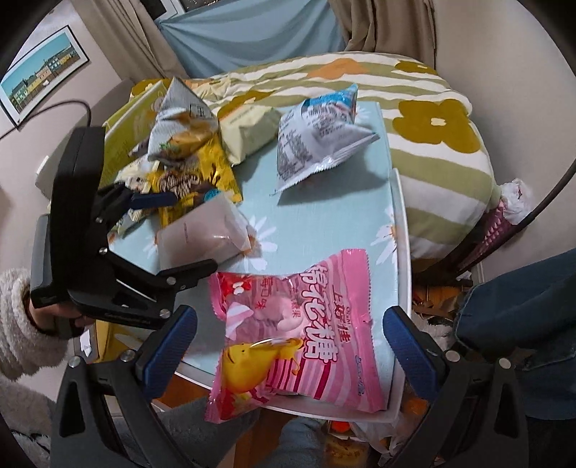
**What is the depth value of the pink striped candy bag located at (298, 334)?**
10 centimeters.

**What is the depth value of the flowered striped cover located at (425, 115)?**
46 centimeters.

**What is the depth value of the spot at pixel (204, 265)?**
16 centimeters.

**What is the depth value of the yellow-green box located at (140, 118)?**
28 centimeters.

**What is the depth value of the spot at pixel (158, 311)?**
12 centimeters.

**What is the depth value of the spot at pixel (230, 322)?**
11 centimeters.

